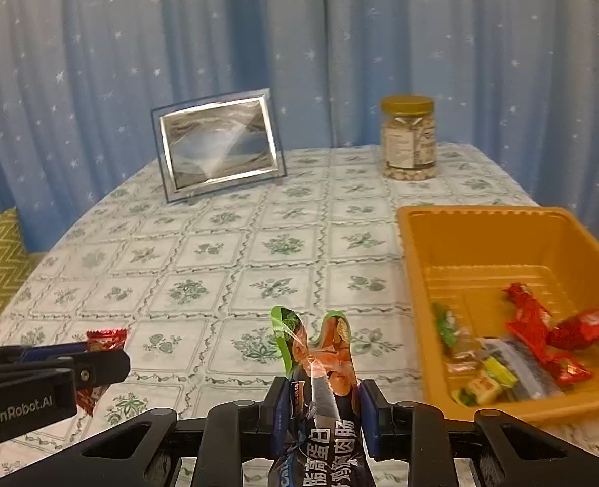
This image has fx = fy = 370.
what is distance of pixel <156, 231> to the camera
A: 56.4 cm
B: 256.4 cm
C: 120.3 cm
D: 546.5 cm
A: 56.4 cm
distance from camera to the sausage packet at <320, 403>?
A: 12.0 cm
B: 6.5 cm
A: 12.0 cm
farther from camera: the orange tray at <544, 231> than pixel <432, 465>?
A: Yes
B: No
A: Yes
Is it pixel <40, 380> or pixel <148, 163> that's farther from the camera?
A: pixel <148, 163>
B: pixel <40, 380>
A: pixel <148, 163>
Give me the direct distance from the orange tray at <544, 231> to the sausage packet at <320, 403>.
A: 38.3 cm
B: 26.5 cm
A: 38.3 cm
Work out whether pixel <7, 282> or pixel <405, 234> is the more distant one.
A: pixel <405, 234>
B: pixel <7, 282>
B: pixel <7, 282>
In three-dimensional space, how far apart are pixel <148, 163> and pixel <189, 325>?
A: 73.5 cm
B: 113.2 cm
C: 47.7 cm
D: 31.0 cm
A: 73.5 cm
